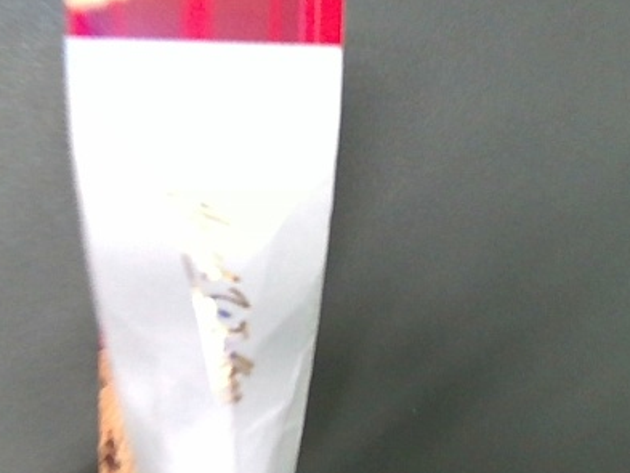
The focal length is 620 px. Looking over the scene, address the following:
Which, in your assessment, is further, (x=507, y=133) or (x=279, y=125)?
(x=507, y=133)

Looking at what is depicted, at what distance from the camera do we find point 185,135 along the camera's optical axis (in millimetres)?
87

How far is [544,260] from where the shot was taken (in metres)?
0.20

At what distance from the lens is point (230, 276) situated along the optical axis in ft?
0.29

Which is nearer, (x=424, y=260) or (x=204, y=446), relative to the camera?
(x=204, y=446)

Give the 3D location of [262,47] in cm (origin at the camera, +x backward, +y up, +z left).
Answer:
(-8.7, 2.6, 0.7)

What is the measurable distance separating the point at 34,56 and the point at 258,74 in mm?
104

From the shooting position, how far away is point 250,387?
0.09m

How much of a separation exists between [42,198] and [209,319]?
99 millimetres

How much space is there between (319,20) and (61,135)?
0.10 metres

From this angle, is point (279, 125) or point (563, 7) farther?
point (563, 7)

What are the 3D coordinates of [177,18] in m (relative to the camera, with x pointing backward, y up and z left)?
(-0.085, 0.029, 0.019)

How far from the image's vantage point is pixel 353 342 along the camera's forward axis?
0.19 m

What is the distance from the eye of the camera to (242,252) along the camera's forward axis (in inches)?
3.54

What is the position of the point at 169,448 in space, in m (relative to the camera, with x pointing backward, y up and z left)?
(-0.096, -0.034, 0.024)

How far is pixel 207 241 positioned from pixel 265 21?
31 mm

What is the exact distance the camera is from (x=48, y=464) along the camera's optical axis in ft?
0.57

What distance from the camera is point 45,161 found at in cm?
16.6

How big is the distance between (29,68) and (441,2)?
11.3cm

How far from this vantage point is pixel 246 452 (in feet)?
0.31

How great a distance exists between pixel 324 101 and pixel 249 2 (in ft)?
0.05
